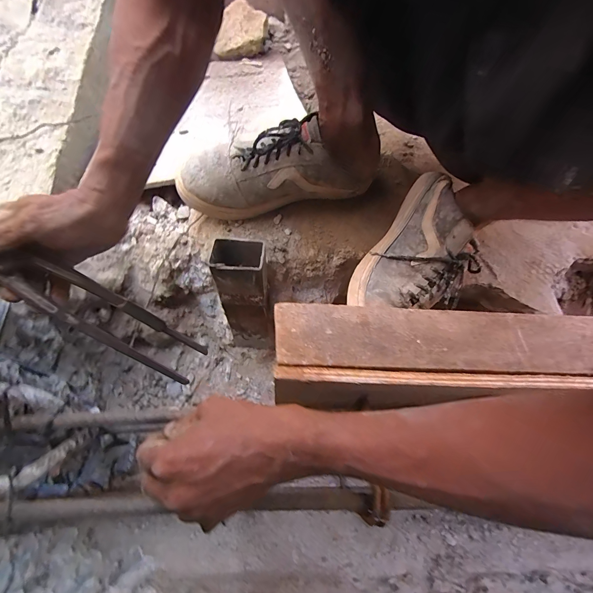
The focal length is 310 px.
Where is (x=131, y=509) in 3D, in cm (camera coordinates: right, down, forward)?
(-13.4, 17.3, 24.9)

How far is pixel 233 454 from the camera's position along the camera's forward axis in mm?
202

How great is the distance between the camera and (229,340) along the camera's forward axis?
20.93 inches

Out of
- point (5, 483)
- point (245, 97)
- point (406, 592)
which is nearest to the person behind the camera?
point (5, 483)

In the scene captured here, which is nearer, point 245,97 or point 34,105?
point 34,105

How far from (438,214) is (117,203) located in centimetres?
36.4

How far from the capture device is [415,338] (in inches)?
10.90

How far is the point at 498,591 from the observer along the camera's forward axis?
0.37m

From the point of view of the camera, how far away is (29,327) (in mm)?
382

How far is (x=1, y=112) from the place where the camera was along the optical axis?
0.48m

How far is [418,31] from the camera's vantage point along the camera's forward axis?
37.6 cm

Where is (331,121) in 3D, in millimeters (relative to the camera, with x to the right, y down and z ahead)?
(42, -210, 368)

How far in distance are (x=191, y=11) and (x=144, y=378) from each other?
50.9 centimetres

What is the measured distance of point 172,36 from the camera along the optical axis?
26.2cm

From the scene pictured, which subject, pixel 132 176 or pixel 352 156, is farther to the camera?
pixel 352 156

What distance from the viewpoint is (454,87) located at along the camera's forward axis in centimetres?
39.6

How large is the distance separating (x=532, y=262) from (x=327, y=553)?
51.8 centimetres

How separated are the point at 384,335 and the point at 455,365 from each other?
0.215 feet

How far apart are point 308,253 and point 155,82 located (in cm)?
24.3

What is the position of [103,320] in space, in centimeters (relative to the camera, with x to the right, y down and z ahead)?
(-30.0, 3.7, 47.6)

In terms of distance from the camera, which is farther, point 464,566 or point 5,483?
point 464,566

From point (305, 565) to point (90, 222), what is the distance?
483 mm

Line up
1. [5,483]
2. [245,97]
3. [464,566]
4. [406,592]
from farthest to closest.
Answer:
[245,97] → [464,566] → [406,592] → [5,483]
